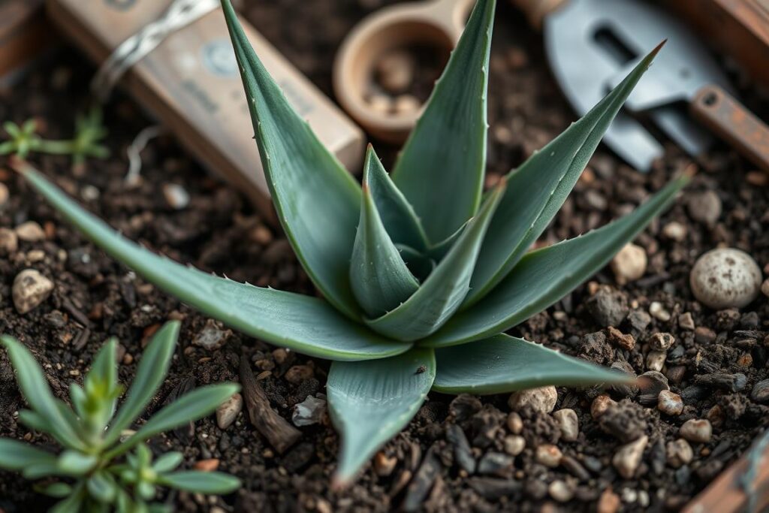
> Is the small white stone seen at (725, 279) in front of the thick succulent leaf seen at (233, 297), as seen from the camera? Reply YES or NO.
NO
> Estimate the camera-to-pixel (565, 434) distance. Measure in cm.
43
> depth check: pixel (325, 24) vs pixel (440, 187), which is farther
pixel (325, 24)
